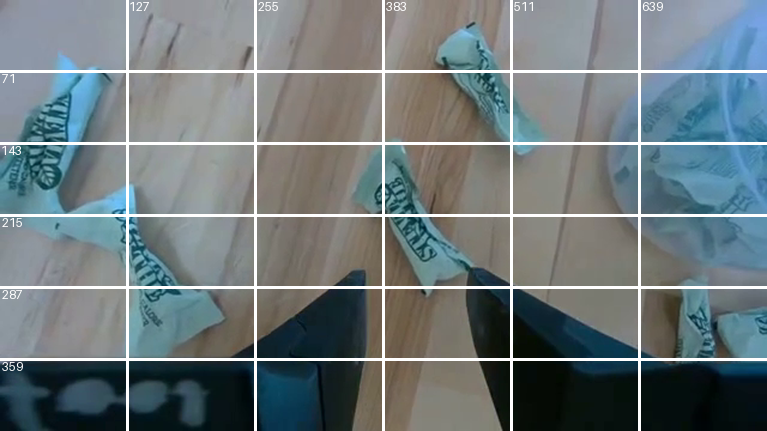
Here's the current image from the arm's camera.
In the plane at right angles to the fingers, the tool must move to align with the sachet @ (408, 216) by 0.2 cm left and 1.0 cm up.
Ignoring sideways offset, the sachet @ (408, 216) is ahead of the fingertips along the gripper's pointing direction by 3.3 cm.
